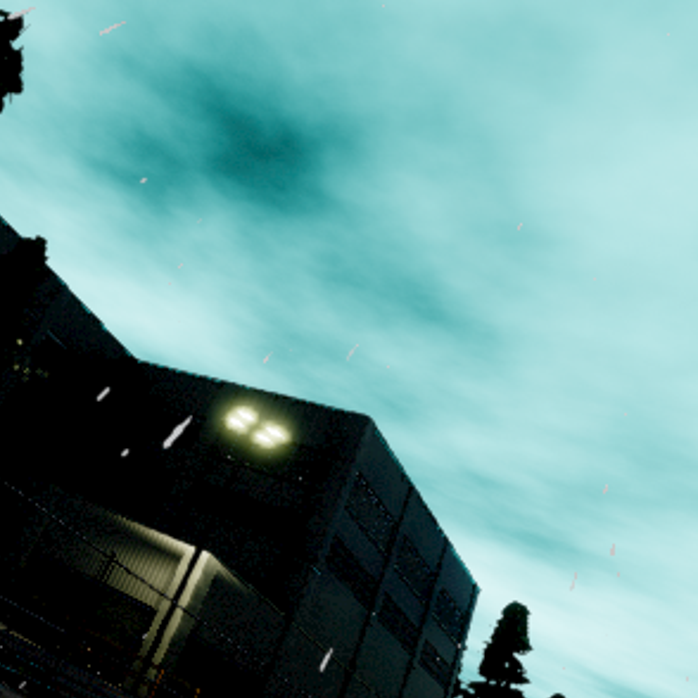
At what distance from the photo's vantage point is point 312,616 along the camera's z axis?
123 ft

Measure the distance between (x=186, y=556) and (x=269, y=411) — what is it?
13366 mm

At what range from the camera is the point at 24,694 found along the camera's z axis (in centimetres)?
1107

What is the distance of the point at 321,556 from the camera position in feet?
122

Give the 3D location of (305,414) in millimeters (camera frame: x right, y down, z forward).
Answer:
(-2621, 3142, 41028)

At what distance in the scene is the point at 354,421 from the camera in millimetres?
39680

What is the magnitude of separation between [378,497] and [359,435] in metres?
4.79

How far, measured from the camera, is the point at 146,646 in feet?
91.6

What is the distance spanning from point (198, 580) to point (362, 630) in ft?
53.1

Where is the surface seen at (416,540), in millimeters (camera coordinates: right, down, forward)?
(3339, 10563, 48021)

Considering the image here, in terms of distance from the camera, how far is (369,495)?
41628 millimetres

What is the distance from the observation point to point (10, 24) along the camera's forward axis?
19840 mm

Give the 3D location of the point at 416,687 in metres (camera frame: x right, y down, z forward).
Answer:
(3.30, 19.53, 51.06)

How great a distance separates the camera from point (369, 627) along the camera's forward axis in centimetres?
4302

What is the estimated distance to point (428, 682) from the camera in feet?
173
